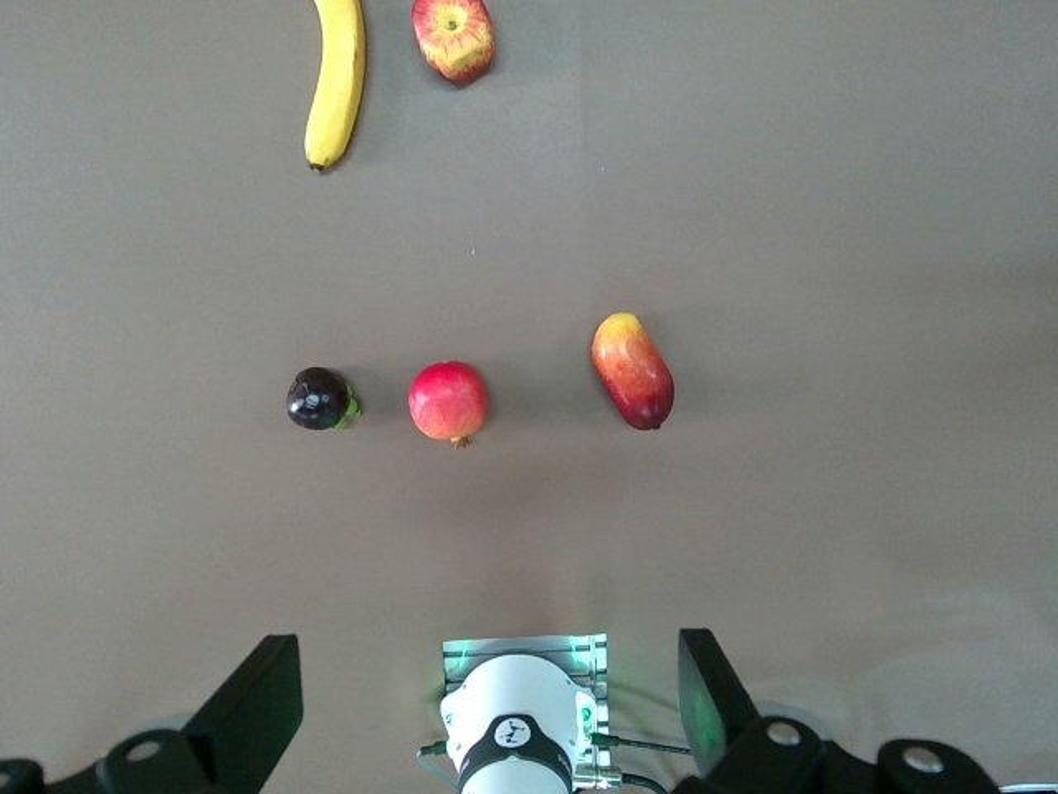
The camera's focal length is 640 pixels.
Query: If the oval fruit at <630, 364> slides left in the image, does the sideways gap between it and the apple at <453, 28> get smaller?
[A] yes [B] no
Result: A
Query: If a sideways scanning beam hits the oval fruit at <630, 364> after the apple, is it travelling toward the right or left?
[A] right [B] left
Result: A
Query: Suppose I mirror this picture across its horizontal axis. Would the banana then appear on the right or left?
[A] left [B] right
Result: A
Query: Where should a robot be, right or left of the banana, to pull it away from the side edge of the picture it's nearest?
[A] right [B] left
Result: A
